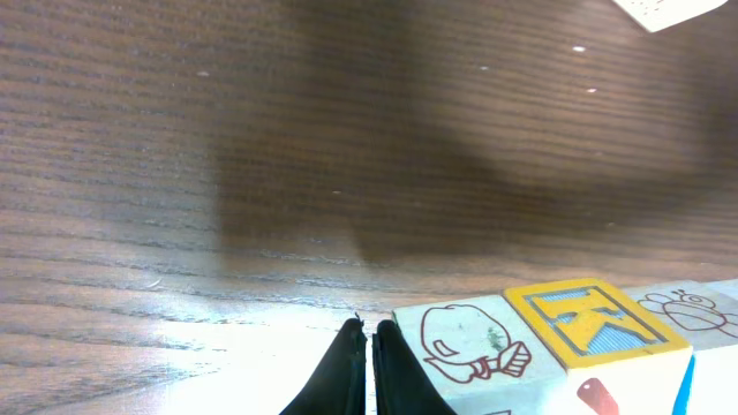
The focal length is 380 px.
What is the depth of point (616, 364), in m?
0.078
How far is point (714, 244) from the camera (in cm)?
18.0
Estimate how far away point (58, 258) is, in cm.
11.7
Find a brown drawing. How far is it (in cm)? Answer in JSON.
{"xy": [467, 361], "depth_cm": 7.8}
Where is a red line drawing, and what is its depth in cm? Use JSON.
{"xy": [593, 393], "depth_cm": 7.9}
